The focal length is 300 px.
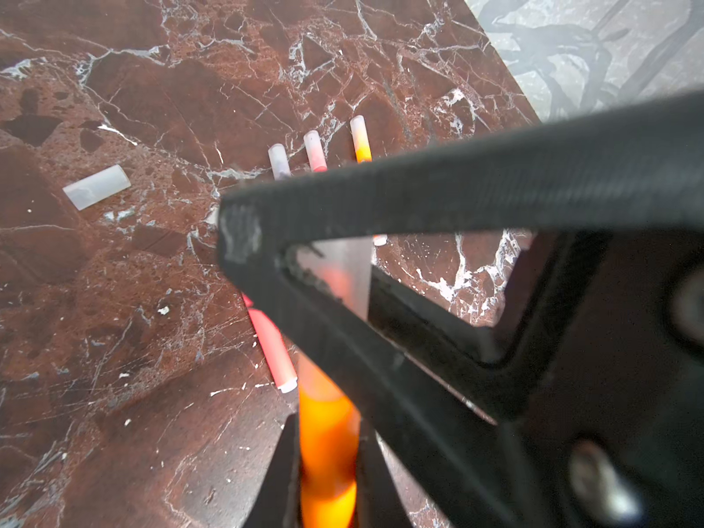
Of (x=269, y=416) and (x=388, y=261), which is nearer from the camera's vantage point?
(x=269, y=416)

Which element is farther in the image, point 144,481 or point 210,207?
point 210,207

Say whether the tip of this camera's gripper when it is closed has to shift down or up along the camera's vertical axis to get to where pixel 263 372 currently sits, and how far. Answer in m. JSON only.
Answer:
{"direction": "down", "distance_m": 0.024}

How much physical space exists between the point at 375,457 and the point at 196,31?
0.353 metres

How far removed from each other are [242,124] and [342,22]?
21.5cm

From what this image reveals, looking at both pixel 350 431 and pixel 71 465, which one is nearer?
pixel 350 431

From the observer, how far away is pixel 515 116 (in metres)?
0.497

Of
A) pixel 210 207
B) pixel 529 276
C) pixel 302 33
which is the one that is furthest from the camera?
pixel 302 33

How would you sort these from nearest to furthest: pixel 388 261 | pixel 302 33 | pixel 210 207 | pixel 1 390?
pixel 1 390
pixel 210 207
pixel 388 261
pixel 302 33

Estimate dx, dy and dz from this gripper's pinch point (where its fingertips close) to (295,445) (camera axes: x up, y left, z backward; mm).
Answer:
(10, 6, 24)

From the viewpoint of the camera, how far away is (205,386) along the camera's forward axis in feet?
0.636

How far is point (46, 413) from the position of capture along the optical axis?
154mm

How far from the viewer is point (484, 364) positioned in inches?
2.68

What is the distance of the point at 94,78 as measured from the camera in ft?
0.707

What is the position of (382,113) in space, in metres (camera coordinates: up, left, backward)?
(0.167, -0.035, -0.355)

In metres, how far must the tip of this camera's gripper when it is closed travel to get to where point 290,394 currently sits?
0.136

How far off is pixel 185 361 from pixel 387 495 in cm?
17.9

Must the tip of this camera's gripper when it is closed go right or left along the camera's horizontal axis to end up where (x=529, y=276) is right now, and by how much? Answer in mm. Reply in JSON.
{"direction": "right", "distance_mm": 46}

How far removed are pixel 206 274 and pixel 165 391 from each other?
0.077 meters

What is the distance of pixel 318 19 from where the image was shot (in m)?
0.352

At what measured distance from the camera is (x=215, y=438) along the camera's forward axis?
18.8 centimetres

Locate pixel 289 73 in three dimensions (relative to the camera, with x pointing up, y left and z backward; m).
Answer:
(0.188, 0.067, -0.307)

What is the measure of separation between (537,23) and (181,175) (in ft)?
2.141

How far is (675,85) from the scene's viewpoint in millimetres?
470

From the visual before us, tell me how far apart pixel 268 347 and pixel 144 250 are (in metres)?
0.109

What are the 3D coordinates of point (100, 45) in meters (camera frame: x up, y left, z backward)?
(0.165, 0.205, -0.225)

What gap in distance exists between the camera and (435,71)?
432mm
